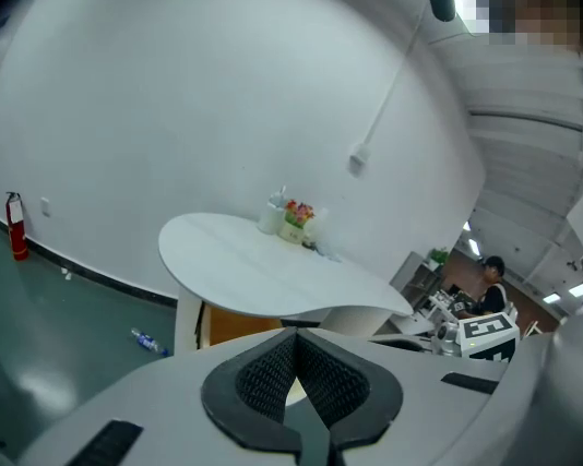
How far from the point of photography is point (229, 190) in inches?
29.64

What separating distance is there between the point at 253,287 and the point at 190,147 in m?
0.684

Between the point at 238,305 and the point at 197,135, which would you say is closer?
the point at 238,305

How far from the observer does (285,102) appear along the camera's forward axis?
2.200 feet

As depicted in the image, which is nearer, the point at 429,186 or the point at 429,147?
the point at 429,147

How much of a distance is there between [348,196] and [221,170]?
698 mm

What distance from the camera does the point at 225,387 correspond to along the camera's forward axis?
4.0cm

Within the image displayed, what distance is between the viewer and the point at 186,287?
261 millimetres

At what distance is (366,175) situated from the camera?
3.004ft

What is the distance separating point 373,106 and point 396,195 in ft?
1.951

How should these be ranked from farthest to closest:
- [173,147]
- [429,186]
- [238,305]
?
[429,186]
[173,147]
[238,305]

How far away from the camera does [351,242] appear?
1.065 metres

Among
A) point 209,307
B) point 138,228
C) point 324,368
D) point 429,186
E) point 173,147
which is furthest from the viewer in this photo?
point 429,186

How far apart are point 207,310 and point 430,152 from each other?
5.355 feet

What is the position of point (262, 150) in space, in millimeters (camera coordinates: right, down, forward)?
(-133, -387, 728)

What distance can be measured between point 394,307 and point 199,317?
0.783m

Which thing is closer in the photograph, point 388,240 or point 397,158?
point 397,158

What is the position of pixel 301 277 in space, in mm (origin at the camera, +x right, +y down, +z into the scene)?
(33, 143, 511)

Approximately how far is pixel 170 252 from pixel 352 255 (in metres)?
1.060

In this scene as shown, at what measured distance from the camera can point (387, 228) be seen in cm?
111.4

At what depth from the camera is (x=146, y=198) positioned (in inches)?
25.34

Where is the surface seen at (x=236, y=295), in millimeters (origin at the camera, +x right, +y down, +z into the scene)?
(-111, 123, 306)

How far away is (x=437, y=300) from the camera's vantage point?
273.6cm
